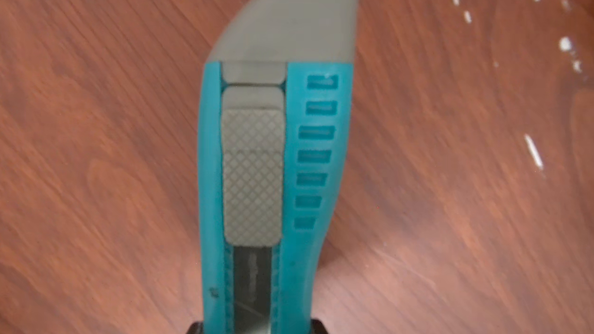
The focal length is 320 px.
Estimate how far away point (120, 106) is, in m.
0.11
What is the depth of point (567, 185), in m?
0.10
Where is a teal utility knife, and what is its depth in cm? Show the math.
Pixel: (278, 68)
Endpoints: (199, 198), (333, 208)
Size in pixels = √((333 - 199)² + (208 - 198)²) = 134 px
Physical size ≈ 3.1 cm
Depth = focal length × physical size / size in pixels = 320 × 3.1 / 134 = 7.4 cm
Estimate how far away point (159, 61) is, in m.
0.11
